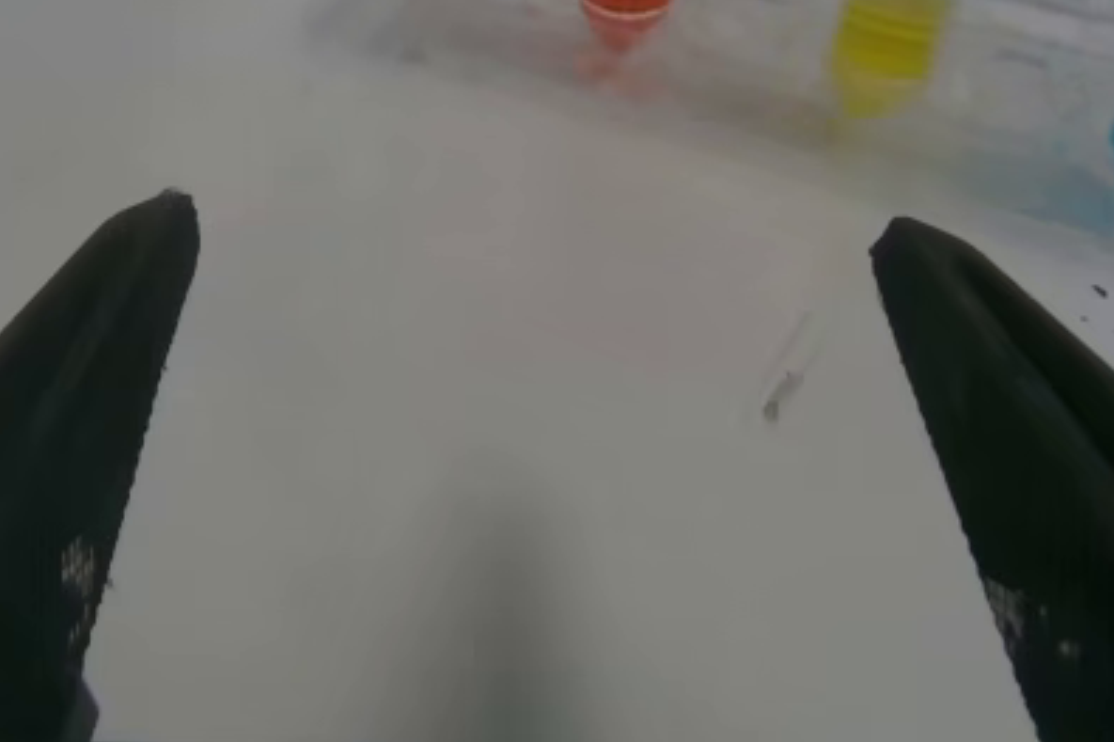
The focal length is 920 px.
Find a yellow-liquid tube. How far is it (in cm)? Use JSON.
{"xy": [901, 9], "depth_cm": 23.0}
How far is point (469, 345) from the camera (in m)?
0.228
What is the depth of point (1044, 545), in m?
0.085
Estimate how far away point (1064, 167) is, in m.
0.250
